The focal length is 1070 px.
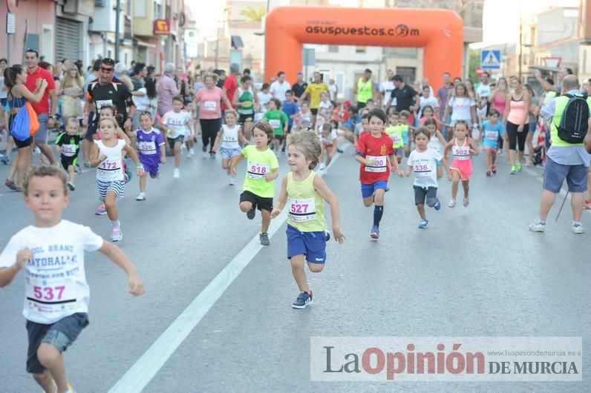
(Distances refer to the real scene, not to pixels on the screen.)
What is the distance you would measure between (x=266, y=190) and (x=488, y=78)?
727 inches

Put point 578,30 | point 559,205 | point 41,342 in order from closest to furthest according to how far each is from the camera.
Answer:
point 41,342, point 559,205, point 578,30

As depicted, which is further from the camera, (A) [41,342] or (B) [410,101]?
(B) [410,101]

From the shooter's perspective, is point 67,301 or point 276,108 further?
point 276,108

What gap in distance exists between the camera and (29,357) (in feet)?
15.8

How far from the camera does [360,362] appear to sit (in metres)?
6.02

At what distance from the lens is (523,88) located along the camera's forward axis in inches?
789

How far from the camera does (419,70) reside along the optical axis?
77.6m

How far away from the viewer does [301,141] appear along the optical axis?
7742mm

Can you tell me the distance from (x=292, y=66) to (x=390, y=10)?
11.0 feet

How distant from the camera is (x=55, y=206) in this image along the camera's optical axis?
4.78m

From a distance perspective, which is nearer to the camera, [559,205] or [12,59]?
[559,205]

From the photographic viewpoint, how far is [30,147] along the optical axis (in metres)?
14.6

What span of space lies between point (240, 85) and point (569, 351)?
64.4 feet

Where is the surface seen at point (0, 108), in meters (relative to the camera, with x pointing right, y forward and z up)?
(-5.22, 18.86, 1.56)

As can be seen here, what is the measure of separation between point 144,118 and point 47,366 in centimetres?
1067

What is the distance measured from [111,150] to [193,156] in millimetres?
10866

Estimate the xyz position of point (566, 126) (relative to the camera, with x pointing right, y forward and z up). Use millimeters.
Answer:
(2931, 11516, 758)

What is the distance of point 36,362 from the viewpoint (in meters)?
4.82

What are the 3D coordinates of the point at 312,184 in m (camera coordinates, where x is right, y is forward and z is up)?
(0.13, 7.82, 0.09)

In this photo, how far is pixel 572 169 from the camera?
463 inches

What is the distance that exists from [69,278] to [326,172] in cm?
1444

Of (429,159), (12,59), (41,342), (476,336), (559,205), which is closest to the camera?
(41,342)
